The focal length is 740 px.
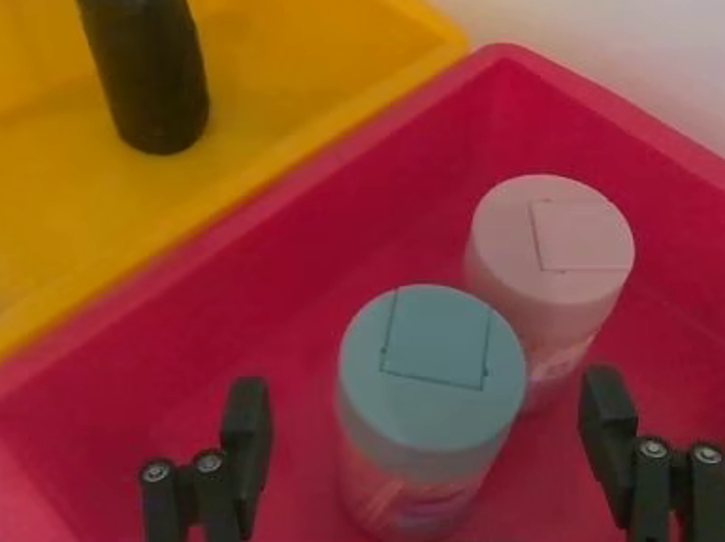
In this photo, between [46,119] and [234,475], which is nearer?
[234,475]

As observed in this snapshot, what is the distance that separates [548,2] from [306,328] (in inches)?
7.38

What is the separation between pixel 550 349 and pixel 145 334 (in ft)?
0.410

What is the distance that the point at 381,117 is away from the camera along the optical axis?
277 mm

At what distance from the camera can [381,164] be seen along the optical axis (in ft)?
0.907

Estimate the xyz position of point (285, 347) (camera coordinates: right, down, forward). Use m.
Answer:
(-0.029, 0.029, 0.287)

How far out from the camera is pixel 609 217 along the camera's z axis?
0.228 metres

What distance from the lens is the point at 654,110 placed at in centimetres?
32.4

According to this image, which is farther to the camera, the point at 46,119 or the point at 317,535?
the point at 46,119

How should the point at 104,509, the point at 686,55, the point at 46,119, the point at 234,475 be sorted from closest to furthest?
the point at 234,475 → the point at 104,509 → the point at 686,55 → the point at 46,119

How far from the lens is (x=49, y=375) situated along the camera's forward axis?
0.690ft

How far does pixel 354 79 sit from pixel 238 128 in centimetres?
6.2

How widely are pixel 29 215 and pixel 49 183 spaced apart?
0.019 metres

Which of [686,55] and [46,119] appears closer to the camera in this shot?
[686,55]

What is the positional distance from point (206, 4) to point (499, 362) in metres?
0.284

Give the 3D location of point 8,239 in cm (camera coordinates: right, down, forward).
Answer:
(-15.4, -1.4, 32.6)

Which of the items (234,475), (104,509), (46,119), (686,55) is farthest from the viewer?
(46,119)

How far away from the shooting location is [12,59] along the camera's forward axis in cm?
33.7

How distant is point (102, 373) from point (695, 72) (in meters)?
0.257

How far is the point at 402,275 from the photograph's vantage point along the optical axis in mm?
308

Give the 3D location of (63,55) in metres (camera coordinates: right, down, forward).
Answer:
(-0.143, -0.103, 0.353)

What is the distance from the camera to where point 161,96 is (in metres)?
0.323

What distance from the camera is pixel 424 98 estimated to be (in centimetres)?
28.4
